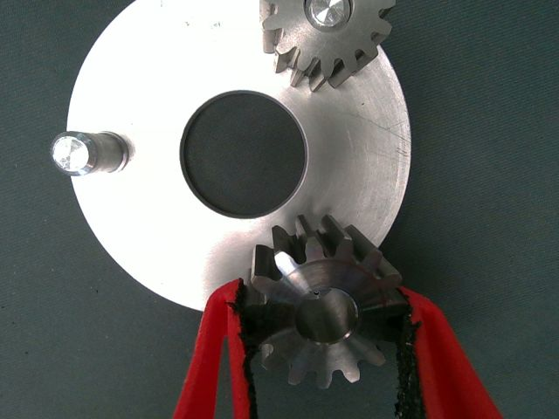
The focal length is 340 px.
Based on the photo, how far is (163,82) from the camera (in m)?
0.125

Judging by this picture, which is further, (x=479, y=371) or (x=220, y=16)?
(x=479, y=371)

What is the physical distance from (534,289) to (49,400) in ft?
0.759

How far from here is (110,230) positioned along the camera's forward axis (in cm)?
13.4

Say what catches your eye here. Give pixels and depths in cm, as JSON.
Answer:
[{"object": "small toothed steel gear", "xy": [323, 305], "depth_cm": 8.6}, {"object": "flat shiny metal disc", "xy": [131, 227], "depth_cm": 13.4}, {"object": "machined steel disc", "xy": [157, 236], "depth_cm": 13.5}]

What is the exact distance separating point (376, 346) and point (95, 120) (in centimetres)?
12.3

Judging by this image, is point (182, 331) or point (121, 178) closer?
point (121, 178)

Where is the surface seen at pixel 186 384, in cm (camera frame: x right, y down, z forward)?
(-1.9, 3.3, 6.5)

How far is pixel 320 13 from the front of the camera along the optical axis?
10.3 centimetres

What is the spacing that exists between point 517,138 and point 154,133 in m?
0.153

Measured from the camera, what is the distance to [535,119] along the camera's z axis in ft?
0.481

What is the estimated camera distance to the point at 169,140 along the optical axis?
129 mm

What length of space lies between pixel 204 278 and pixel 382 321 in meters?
0.079

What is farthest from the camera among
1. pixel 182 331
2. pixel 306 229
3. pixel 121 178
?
pixel 182 331

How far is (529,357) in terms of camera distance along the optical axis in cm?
16.8

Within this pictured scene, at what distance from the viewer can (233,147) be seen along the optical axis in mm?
138

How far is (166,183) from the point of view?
5.18 inches

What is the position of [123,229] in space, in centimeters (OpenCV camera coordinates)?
(-6.4, 0.6, 13.4)
